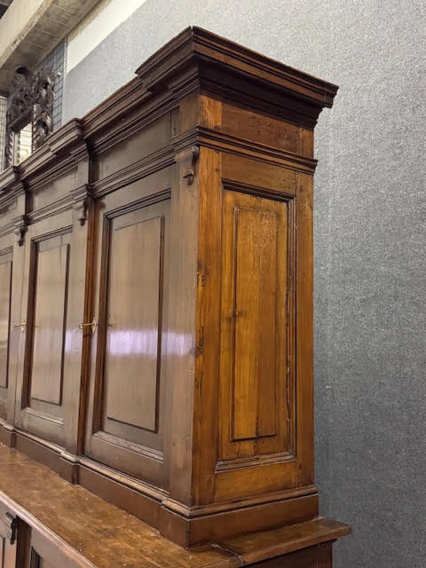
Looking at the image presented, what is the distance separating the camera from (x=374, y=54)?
7.97 ft

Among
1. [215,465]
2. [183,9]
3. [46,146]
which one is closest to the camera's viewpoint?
[215,465]

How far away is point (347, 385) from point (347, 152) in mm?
1018

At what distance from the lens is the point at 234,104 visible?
1791 mm

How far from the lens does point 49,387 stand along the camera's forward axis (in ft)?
8.67

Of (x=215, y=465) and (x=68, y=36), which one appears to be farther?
(x=68, y=36)

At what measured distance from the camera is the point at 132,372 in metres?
2.01

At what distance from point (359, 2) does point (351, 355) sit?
1534 mm

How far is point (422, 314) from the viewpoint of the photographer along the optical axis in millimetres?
2176

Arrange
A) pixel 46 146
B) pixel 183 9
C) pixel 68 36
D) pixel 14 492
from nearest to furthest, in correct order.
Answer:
pixel 14 492 → pixel 46 146 → pixel 183 9 → pixel 68 36

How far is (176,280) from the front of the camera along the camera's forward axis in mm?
1770

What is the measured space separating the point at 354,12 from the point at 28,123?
4.39m

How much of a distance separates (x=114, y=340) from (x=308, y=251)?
79 centimetres

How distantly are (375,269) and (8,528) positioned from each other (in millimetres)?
1747

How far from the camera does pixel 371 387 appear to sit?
2.34m

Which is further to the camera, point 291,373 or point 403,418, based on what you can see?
point 403,418

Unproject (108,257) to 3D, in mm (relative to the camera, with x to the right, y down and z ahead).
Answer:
(-409, -106, 2260)

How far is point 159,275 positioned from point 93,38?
11.7 ft

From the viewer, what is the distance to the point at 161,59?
1.76 m

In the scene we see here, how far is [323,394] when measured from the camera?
2.55 metres

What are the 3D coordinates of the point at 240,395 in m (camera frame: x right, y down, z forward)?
(0.08, 0.34, 1.75)

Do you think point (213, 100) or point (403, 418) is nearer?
point (213, 100)

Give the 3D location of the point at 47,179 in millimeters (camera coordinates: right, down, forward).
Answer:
(-812, -512, 2824)
